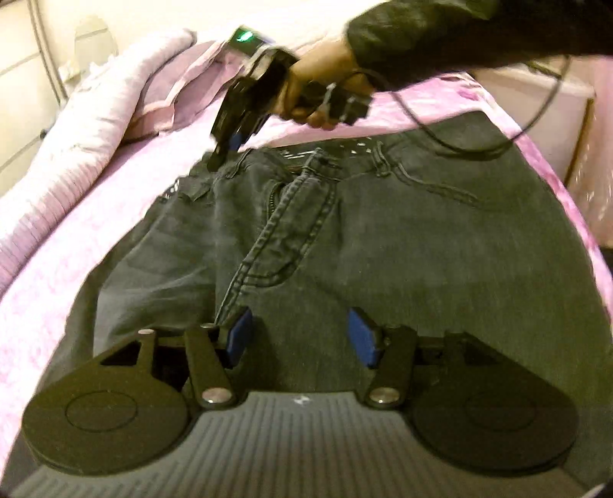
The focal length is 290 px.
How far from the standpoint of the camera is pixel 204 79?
773 millimetres

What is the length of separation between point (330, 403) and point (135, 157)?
2.394ft

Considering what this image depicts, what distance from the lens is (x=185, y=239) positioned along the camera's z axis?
24.6cm

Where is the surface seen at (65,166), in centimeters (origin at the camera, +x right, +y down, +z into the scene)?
(-54.5, -18.5, 46.0)

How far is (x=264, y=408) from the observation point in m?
0.059

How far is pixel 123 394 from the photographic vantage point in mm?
54

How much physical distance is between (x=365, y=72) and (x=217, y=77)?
767 millimetres

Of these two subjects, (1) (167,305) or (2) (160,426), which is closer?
(2) (160,426)

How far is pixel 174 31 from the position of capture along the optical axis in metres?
0.686

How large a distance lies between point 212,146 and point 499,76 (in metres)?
0.730

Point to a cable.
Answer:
(470, 152)

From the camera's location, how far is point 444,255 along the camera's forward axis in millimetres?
166

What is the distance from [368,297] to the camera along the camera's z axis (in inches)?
6.24

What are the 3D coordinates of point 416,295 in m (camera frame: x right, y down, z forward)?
(0.063, 0.027, 0.154)

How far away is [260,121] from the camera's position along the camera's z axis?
1.149 ft

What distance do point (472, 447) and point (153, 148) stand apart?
744mm

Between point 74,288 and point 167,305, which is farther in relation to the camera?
point 74,288

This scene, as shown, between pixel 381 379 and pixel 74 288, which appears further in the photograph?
pixel 74 288
